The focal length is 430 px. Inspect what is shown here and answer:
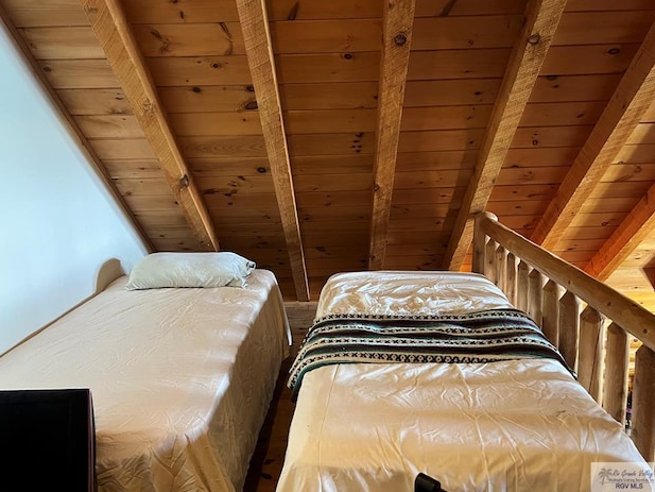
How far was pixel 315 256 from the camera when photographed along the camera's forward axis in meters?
3.17

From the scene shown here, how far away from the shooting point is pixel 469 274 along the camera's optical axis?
2221 millimetres

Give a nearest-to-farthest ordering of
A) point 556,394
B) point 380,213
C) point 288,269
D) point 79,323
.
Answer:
1. point 556,394
2. point 79,323
3. point 380,213
4. point 288,269

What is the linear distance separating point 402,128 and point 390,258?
1.21 metres

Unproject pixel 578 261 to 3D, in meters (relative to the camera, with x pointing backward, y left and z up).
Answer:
(-3.18, -1.85, -0.12)

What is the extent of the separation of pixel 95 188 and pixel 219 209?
27.7 inches

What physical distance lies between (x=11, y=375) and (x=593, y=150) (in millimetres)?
2758

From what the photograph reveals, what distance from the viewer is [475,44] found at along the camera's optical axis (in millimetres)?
1825

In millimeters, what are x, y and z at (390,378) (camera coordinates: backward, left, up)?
(-1334, -193, -410)

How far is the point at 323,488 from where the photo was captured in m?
1.03

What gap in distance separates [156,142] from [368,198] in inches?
48.0

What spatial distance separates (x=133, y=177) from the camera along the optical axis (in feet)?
8.28

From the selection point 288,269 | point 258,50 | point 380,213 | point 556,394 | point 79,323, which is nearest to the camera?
point 556,394

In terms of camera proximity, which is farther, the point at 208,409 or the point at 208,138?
the point at 208,138

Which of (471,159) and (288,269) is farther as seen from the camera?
(288,269)

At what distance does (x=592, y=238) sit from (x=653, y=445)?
1.96 m

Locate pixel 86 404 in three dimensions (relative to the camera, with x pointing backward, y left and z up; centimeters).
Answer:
(-125, 69, -45)

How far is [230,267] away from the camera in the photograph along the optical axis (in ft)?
8.15

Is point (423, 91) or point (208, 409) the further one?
point (423, 91)

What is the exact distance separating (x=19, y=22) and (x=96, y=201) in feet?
3.08

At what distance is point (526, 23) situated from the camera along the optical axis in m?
1.68

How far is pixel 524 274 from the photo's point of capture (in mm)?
2100

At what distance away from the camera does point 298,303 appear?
3.42m
